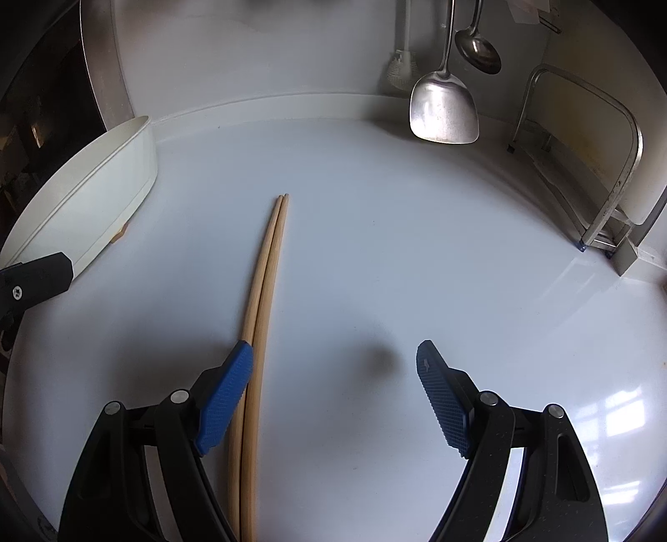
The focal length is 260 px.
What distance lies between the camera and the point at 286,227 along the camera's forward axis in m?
0.183

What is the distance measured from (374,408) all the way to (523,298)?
0.423 ft

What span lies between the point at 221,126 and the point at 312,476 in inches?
17.87

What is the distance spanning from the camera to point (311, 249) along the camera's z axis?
0.560 feet

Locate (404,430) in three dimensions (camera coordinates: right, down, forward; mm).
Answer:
(34, 70, 106)

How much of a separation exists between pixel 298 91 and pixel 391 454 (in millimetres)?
424

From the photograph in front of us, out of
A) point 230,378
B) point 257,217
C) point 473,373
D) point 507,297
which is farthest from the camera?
point 257,217

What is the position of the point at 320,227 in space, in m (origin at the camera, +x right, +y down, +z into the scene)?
(-0.010, -0.041, 0.182)

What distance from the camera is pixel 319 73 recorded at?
0.900 ft

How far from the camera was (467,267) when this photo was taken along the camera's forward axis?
0.161 meters

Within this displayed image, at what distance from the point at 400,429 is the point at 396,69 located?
0.387 metres

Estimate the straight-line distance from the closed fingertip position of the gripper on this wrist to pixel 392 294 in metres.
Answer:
0.049

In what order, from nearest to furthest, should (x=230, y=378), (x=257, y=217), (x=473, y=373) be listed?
(x=230, y=378), (x=473, y=373), (x=257, y=217)

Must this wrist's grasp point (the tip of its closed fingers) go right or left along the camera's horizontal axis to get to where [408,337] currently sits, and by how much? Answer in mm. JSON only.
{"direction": "right", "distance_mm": 39}

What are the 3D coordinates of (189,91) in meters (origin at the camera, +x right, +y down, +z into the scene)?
(-0.238, -0.316, 0.281)

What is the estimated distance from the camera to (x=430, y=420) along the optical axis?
108 mm

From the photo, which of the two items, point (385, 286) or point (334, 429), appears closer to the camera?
point (334, 429)

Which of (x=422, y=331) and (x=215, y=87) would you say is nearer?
(x=422, y=331)

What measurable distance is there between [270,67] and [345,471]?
0.445 metres

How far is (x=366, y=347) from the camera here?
13.1 centimetres

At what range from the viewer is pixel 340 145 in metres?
0.261

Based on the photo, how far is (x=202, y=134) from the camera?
0.320 metres

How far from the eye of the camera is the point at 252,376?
0.120 metres

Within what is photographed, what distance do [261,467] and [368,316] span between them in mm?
99

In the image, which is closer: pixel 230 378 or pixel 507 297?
pixel 230 378

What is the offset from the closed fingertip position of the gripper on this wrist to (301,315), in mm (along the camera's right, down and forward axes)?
(-19, -19, 13)

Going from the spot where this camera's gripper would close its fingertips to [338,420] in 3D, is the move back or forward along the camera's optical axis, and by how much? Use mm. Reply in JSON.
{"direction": "back", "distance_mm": 19}
